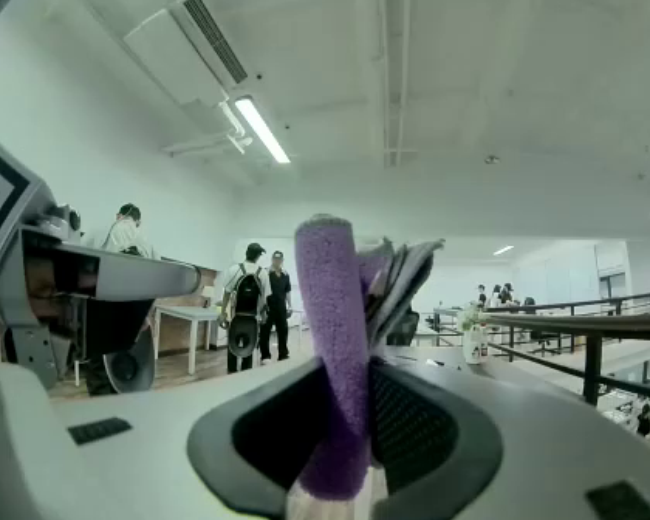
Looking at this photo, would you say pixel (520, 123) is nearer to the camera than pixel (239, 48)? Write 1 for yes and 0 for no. 0
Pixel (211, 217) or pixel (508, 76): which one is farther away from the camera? pixel (211, 217)
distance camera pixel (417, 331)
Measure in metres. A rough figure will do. 2.5
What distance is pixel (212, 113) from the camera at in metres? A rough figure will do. 2.7
